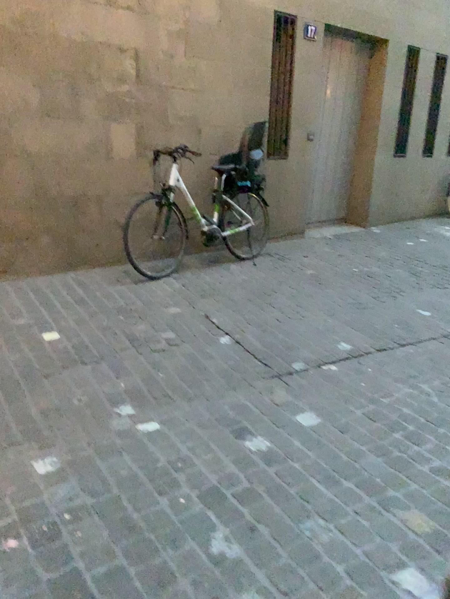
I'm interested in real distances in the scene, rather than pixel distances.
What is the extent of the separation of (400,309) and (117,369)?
97.4 inches

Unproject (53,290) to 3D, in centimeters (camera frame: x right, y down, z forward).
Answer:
(-131, -2, 385)

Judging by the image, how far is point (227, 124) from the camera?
4941 millimetres

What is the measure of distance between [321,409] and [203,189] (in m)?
2.89

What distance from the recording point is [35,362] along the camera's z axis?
2.80 metres

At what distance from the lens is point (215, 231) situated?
15.2 ft

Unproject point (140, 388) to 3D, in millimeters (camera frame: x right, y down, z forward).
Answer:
(-442, 507, 2645)

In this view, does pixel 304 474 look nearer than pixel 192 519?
No

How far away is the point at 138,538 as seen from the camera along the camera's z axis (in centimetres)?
167

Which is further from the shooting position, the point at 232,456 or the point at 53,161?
the point at 53,161

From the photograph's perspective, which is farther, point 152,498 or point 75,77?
point 75,77

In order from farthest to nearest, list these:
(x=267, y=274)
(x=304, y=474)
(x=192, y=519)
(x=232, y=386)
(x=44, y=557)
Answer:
(x=267, y=274)
(x=232, y=386)
(x=304, y=474)
(x=192, y=519)
(x=44, y=557)

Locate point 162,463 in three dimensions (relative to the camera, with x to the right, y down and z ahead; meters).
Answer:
(-0.26, 0.71, 2.07)

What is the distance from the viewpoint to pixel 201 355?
3.06 metres

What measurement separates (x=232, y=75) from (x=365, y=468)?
401cm

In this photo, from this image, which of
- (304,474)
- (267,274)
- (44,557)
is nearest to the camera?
(44,557)

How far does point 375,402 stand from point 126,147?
2.90m

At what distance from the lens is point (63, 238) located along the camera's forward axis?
405 centimetres

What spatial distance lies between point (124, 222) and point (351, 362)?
2.15m

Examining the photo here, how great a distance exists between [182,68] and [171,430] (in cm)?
337

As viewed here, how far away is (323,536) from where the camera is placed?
170cm

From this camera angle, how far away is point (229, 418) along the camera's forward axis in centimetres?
242

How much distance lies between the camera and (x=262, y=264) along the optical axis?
4.98 m
